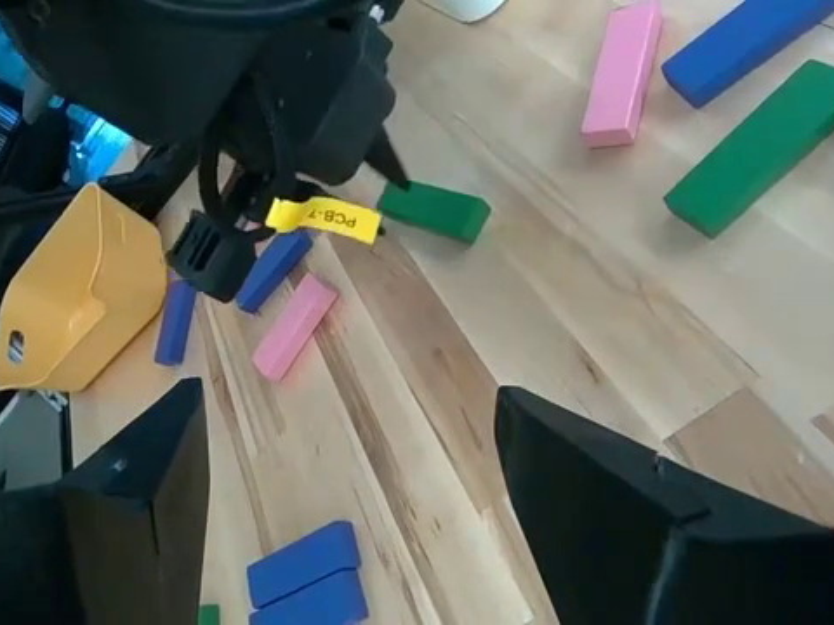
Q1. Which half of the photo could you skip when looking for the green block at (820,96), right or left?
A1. left

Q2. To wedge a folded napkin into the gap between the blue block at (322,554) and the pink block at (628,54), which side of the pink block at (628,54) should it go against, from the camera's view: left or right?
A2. left

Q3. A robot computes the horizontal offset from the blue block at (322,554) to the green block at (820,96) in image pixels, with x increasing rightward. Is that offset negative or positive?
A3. positive

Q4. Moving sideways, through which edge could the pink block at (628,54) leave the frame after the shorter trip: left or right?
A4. right

